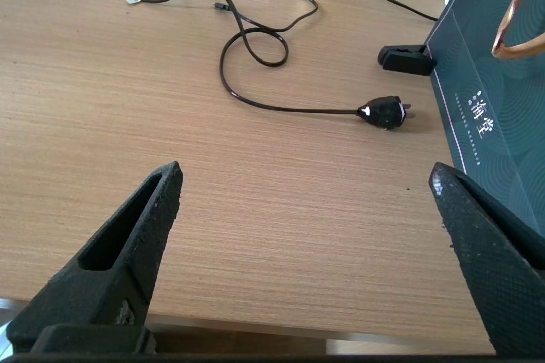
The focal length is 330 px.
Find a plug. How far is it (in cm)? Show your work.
Position in the image: (383, 112)
Endpoints: (380, 97), (390, 128)
Span in the image = sqrt((390 - 380)^2 + (128 - 97)^2) = 33 px
Actual span: about 3.5 cm
Distance = focal length * actual span / span in the image = 330 * 3.5 / 33 = 35.0 cm
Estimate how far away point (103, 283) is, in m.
0.07
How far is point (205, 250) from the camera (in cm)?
26.4
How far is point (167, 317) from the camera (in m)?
0.24
